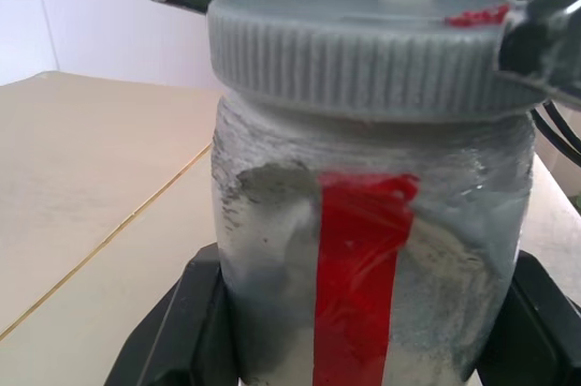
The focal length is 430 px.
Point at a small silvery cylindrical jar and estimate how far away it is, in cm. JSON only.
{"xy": [372, 158], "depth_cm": 5.4}
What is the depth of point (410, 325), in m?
0.06
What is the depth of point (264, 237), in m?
0.06
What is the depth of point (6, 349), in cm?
21.2
